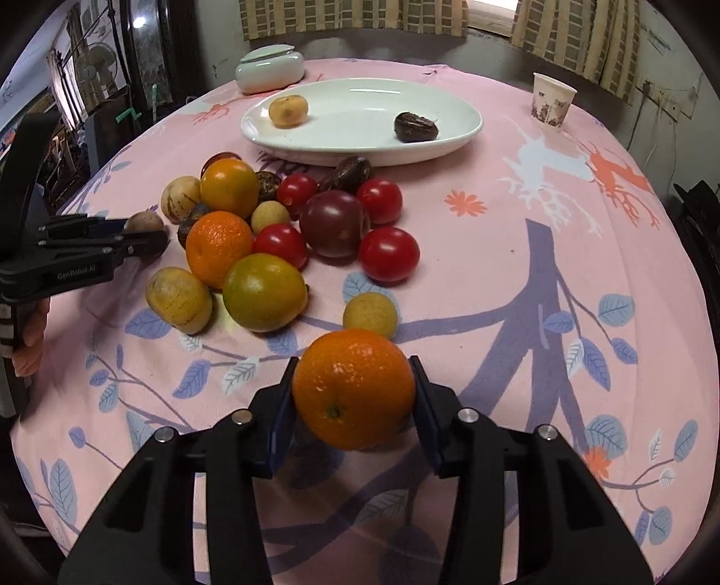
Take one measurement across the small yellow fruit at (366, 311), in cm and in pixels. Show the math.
True size ≈ 2.5 cm
Opposite edges: (345, 306), (398, 319)
Size in the image = √((398 − 345)² + (319 − 306)²) = 55 px
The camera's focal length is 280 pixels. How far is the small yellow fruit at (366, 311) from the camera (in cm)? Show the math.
Distance = focal length × true size / size in the image = 280 × 2.5 / 55 = 12.7 cm
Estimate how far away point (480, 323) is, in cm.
13.9
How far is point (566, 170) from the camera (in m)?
0.221
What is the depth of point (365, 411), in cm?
8.6
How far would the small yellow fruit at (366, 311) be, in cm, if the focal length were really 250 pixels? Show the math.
Distance = focal length × true size / size in the image = 250 × 2.5 / 55 = 11.4 cm
